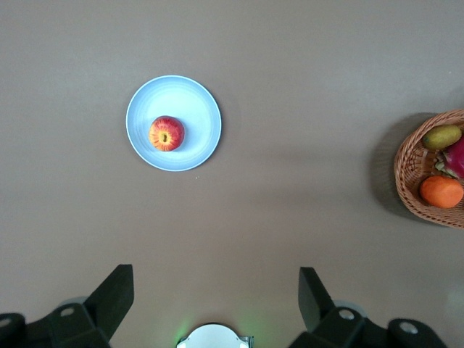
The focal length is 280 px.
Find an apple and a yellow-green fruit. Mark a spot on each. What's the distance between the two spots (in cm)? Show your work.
Apple: at (167, 132), depth ≈ 54.8 cm
Yellow-green fruit: at (444, 135), depth ≈ 57.7 cm
Gap across the image ≈ 56.6 cm
Depth gap = 57.7 − 54.8 = 2.9 cm
Distance = √(gap across the image² + depth gap²) = √(56.6² + 2.9²) = 56.7 cm
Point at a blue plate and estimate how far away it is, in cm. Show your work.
Pixel: (177, 97)
Edge pixels: (173, 75), (173, 170)
Apparent size = 170 − 75 = 95 px
Real size ≈ 19.7 cm
Depth = focal length × real size / apparent size = 280 × 19.7 / 95 = 58.1 cm
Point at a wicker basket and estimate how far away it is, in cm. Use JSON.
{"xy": [415, 162], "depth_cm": 63.5}
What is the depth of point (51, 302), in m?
0.693
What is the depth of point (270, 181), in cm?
64.9
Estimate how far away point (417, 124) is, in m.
0.635
